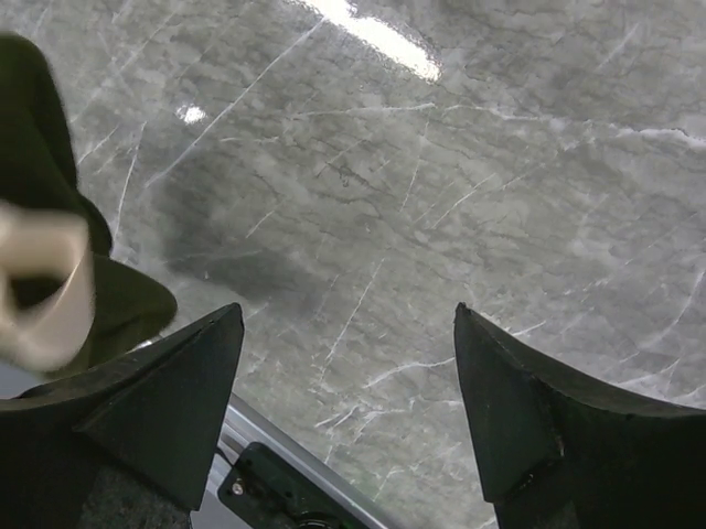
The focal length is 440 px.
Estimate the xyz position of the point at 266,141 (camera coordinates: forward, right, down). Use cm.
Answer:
(29.7, -6.5, -8.3)

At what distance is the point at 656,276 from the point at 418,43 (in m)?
0.19

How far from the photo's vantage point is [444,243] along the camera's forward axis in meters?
0.28

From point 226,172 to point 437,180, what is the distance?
0.15 m

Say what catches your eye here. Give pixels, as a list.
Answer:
- underwear (66, 287)

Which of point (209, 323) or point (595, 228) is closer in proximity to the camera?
point (209, 323)

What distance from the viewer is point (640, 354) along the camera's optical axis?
258mm

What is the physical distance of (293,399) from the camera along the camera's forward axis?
335 millimetres

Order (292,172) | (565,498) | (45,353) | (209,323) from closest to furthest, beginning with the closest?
(565,498)
(209,323)
(45,353)
(292,172)

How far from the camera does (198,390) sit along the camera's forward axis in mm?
110

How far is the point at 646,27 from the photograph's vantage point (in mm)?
224

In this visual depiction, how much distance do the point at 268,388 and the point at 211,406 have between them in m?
0.23

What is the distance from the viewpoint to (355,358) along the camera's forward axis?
0.31 metres

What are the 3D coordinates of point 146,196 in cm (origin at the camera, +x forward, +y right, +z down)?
(33.5, -16.7, -5.1)

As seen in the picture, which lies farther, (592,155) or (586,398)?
(592,155)

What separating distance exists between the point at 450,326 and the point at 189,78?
250 mm

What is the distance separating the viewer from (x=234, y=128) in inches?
11.89

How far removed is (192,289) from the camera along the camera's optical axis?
13.41 inches
